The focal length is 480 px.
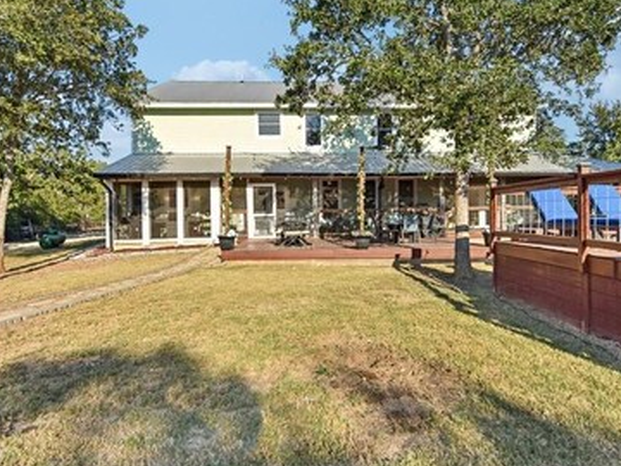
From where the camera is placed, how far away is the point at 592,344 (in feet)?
16.0

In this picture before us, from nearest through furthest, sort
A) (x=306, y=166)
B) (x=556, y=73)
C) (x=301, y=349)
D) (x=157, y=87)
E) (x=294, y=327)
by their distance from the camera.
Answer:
(x=301, y=349), (x=294, y=327), (x=556, y=73), (x=306, y=166), (x=157, y=87)

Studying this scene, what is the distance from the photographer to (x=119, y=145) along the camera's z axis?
18407 millimetres

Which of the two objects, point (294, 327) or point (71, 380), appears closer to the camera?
point (71, 380)

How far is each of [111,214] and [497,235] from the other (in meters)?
13.6

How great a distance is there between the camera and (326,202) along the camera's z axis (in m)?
18.3

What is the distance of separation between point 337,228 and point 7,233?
2360 centimetres

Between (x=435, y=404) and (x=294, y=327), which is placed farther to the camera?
(x=294, y=327)

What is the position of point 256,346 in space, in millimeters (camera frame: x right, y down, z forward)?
(-546, 1168, 5123)

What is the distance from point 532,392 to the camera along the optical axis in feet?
11.9

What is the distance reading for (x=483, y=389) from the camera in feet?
12.3

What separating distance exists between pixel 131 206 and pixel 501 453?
16989mm

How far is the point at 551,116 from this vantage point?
974cm

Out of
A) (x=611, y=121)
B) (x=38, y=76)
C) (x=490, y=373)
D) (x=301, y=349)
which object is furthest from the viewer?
(x=611, y=121)

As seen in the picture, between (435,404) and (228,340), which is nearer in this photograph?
(435,404)

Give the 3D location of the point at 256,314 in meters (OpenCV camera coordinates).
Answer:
(-0.71, 1.09, 6.60)

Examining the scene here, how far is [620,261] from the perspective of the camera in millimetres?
4840

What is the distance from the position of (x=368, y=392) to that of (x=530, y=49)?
784cm

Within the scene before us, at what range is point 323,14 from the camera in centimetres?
889

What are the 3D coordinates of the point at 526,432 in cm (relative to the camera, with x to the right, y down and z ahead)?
(137, 125, 301)

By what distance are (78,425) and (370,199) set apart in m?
15.6

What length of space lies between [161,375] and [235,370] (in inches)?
25.2

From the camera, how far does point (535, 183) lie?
6628 millimetres
